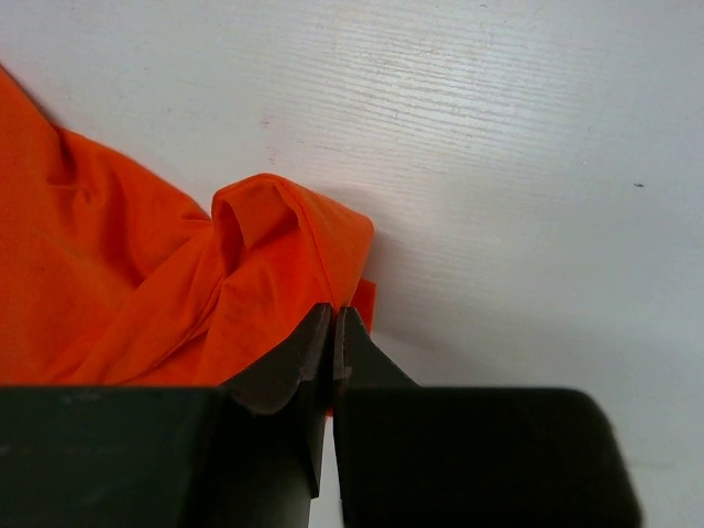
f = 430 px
Estimate depth: the surface at (202, 294). In cm, please. Digits only. 25.6
Estimate depth: the surface at (109, 308). In cm, please. Digits only. 28.0
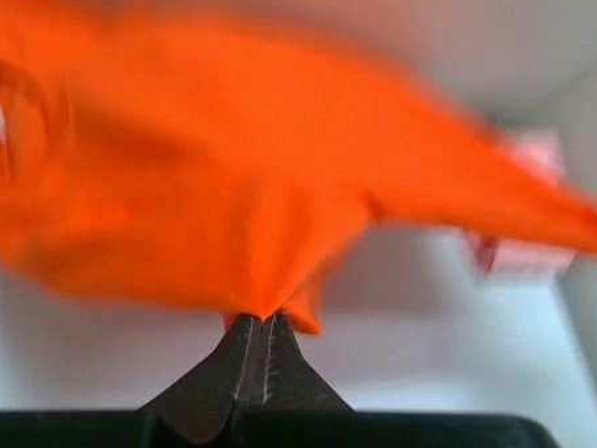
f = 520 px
Estimate depth: the surface at (390, 55). In cm, please. Digits only. 76.7
Estimate depth: the surface at (541, 5). In cm, please. Digits only. 73.2
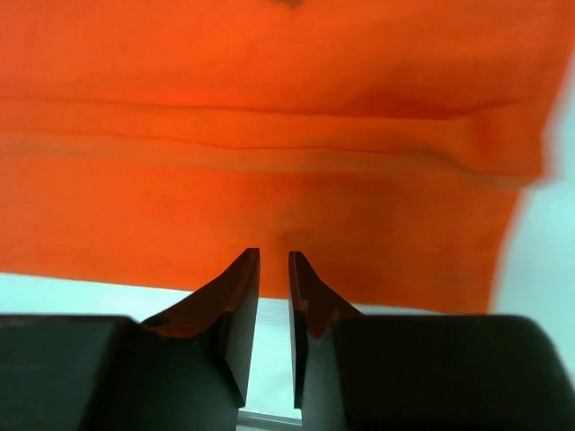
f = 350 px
Estimate depth: the surface at (89, 267). In cm, please. Digits only. 21.5
Estimate depth: the surface at (204, 108). In cm, please. Digits only. 15.2
